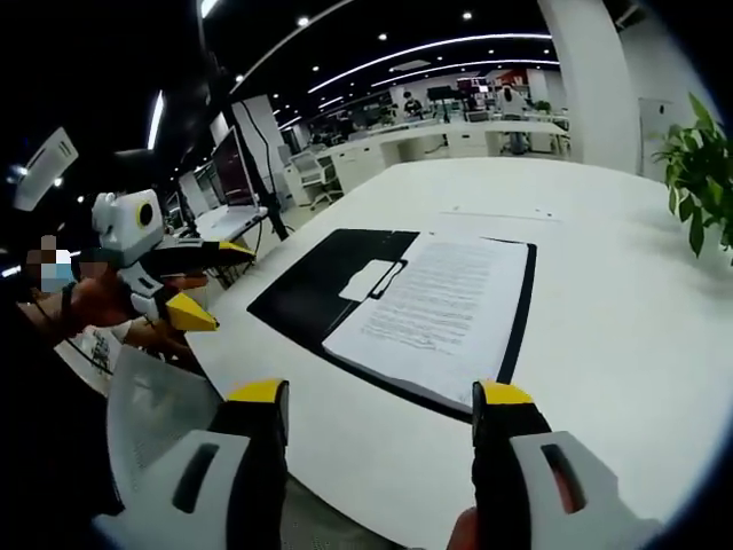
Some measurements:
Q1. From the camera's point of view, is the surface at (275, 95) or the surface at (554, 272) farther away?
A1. surface at (275, 95)

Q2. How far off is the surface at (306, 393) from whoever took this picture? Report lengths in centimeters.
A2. 27.0

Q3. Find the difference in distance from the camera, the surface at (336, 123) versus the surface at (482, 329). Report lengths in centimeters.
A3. 407.7

